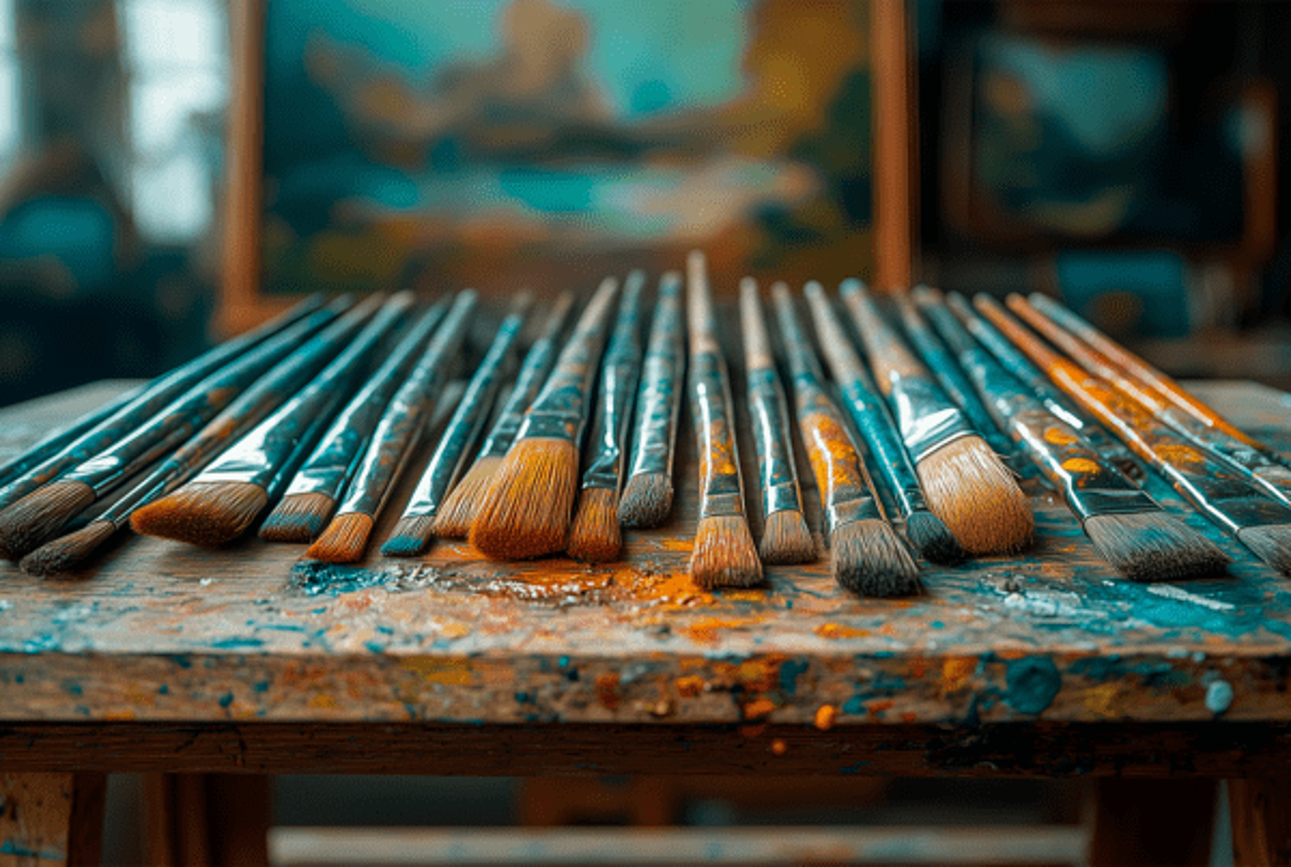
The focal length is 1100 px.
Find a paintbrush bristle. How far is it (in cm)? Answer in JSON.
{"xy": [203, 513], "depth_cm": 32.5}
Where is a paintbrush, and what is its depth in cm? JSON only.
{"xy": [717, 450], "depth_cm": 36.9}
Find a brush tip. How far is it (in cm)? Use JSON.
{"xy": [872, 560], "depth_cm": 29.8}
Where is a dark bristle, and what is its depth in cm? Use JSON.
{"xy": [1154, 547], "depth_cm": 30.1}
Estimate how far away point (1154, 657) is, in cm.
26.9
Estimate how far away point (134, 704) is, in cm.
28.1
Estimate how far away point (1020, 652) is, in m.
0.273
